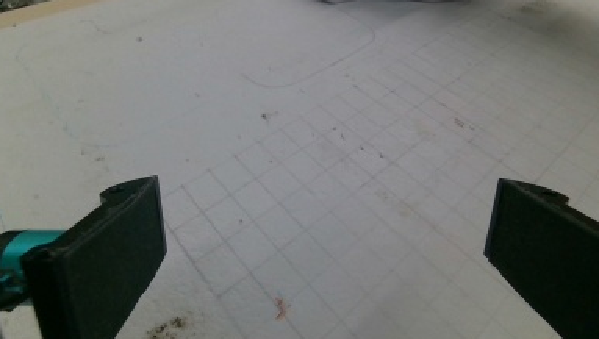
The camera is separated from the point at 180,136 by 233 millimeters.
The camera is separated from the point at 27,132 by 228 millimeters.
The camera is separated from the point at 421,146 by 240 millimeters.
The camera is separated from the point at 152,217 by 90 millimeters.
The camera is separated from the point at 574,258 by 71 millimeters.
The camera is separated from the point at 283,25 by 333 millimeters.
